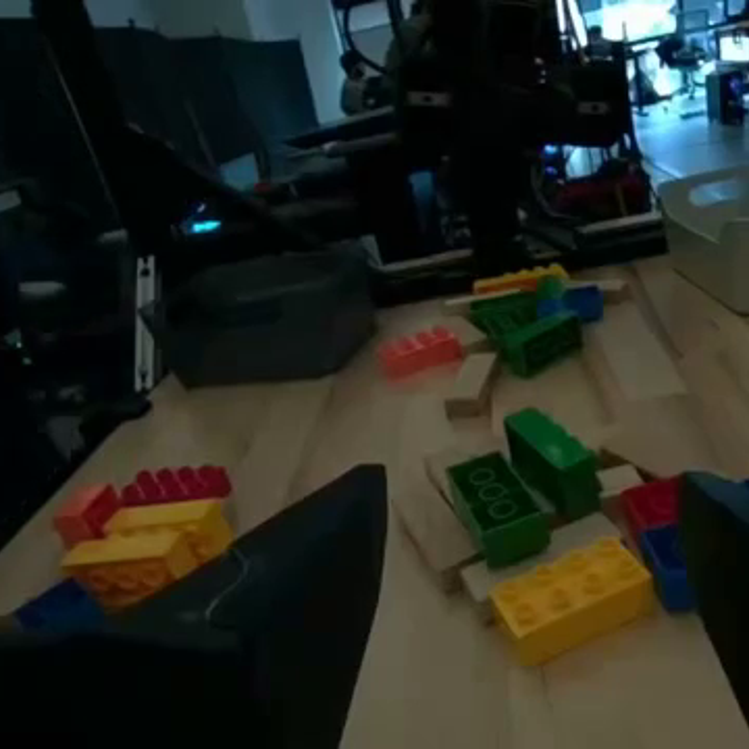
(1) What's the left-right separation from the fingertips to the small blue brick at pixel [662, 550]? A rough figure will do.
Solution: The side-to-side move that centers the gripper on the small blue brick at pixel [662, 550] is 70 mm to the right.
(2) Along the gripper's pointing direction, would the green brick at pixel [504, 519] lie beyond a 93 mm advance?
Solution: yes
(3) In the approach direction, what's the distance between the fingertips and the small blue brick at pixel [662, 550]? A rough figure will do.
Solution: The approach-axis offset between the TCP and the small blue brick at pixel [662, 550] is 153 mm.
(4) Does pointing the jaws straight at the small blue brick at pixel [662, 550] require an upward or a downward shift in the gripper camera image?
Solution: In my own camera frame, to point at the small blue brick at pixel [662, 550] I have to go down.
